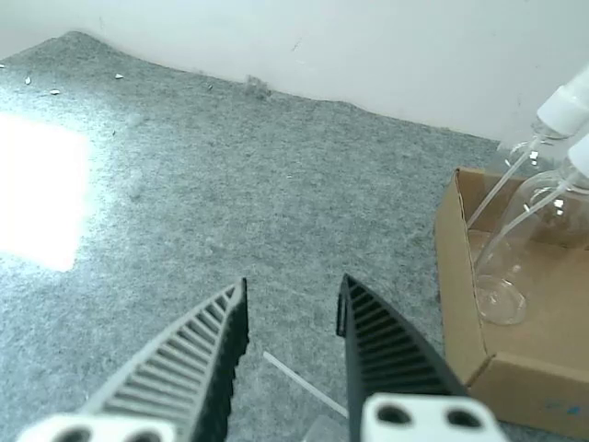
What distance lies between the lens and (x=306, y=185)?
0.43 m

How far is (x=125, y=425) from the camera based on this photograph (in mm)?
70

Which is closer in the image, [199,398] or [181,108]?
[199,398]

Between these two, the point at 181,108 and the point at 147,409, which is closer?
the point at 147,409

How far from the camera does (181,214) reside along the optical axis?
0.39 m

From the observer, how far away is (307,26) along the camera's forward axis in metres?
0.52

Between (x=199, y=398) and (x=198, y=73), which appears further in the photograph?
(x=198, y=73)

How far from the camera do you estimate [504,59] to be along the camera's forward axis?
474mm

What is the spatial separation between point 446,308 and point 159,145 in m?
0.34

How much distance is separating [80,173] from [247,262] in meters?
0.20

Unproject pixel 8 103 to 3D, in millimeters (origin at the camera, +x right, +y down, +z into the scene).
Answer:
(-339, -143, 495)

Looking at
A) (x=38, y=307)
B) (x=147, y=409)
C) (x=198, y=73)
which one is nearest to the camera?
(x=147, y=409)

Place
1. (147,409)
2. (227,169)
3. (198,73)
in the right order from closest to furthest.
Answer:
(147,409) < (227,169) < (198,73)

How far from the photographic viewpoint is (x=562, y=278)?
36.9 cm

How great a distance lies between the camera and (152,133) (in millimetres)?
475

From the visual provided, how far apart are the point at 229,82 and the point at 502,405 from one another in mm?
497

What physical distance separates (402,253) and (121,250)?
0.25m

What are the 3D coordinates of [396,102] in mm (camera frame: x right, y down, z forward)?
(137, -161, 553)

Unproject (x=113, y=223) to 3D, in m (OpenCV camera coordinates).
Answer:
(-0.161, 0.000, 0.372)

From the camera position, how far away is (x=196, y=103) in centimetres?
53.1

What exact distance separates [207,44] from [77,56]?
7.15 inches

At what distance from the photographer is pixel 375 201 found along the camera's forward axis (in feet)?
1.39

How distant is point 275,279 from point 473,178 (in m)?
0.19
